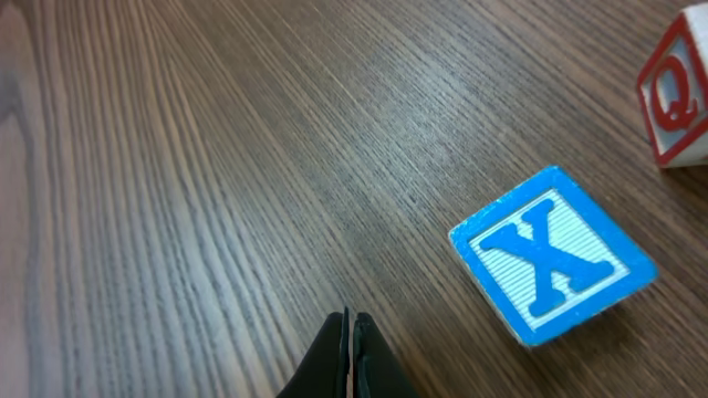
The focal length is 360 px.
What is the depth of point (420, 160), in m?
0.125
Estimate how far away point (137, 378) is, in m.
0.138
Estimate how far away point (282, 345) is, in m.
0.122
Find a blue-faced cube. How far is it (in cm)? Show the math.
Pixel: (556, 264)
Opposite edges: (511, 190), (592, 315)
Size in the image = √((592 − 511)² + (315 − 190)²) = 149 px
Actual size ≈ 3.0 cm
Distance from the camera = focal length × actual size ÷ size in the image = 360 × 3.0 ÷ 149 = 7.2 cm
